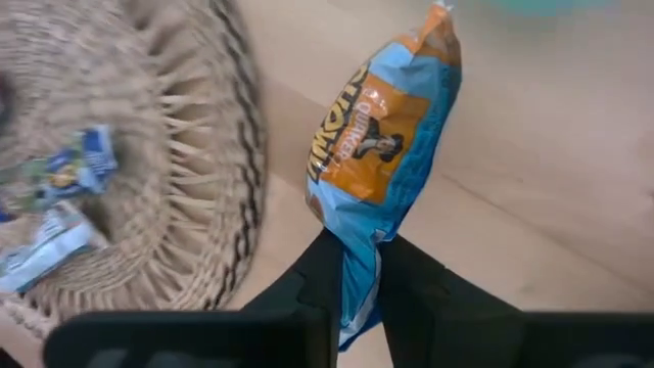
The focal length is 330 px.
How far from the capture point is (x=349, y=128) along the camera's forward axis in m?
0.079

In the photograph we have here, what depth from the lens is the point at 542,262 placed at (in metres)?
0.149

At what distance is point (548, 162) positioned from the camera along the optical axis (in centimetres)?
14.0

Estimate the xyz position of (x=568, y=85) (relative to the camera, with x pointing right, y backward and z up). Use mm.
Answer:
(99, -132, 39)

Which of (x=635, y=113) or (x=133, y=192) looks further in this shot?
(x=133, y=192)

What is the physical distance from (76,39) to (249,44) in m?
0.126

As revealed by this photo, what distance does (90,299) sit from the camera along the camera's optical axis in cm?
26.5

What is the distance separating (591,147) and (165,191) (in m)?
0.228

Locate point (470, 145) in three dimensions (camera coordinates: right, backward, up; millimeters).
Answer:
(66, -149, 16)

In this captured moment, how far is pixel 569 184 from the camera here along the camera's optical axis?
0.139 meters

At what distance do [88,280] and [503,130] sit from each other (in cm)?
31.0

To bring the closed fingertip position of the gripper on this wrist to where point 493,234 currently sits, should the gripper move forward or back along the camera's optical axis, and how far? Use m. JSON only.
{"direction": "forward", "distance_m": 0.045}

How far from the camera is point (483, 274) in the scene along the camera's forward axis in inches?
6.28

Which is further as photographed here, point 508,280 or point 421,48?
point 508,280

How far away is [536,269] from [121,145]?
0.819ft

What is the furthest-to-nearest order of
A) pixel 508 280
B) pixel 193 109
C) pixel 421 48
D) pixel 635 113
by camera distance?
1. pixel 193 109
2. pixel 508 280
3. pixel 635 113
4. pixel 421 48

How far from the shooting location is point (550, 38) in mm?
130

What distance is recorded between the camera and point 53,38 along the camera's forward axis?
0.215m

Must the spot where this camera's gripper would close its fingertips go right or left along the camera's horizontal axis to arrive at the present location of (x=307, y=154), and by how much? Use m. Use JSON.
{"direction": "left", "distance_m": 0.021}

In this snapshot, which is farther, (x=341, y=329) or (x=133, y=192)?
(x=133, y=192)

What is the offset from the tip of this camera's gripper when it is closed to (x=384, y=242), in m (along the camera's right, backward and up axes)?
(0.005, 0.023, 0.003)

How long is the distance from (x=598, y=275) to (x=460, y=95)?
0.100 metres

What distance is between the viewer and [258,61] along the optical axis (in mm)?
175

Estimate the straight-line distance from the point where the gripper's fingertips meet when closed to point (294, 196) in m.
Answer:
0.081

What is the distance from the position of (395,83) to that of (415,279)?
43 mm

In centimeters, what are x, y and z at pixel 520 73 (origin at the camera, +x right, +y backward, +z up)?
(8.2, -13.7, 4.6)

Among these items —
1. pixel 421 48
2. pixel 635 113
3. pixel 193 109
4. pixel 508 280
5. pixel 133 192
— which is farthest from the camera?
pixel 133 192
